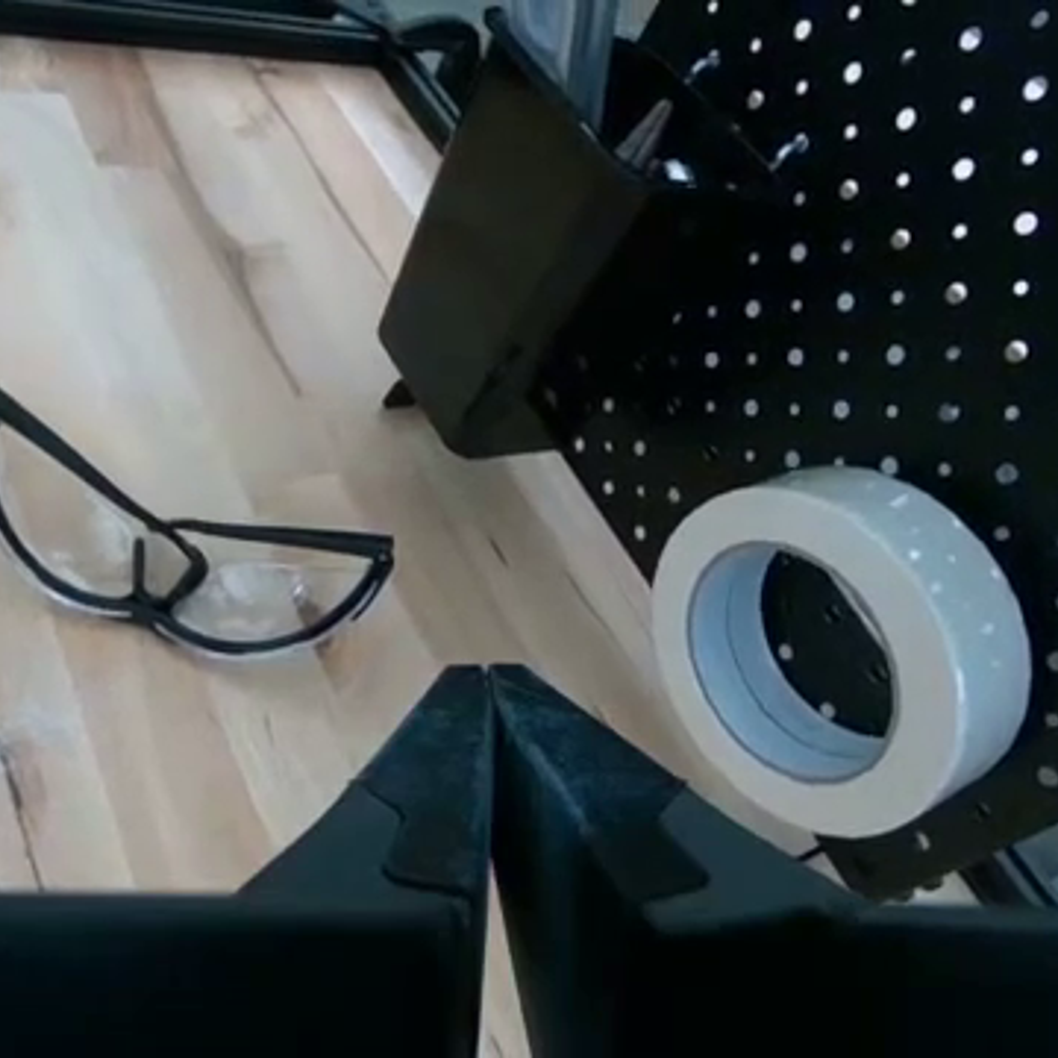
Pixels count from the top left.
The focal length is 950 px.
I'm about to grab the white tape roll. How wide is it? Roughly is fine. 11 cm
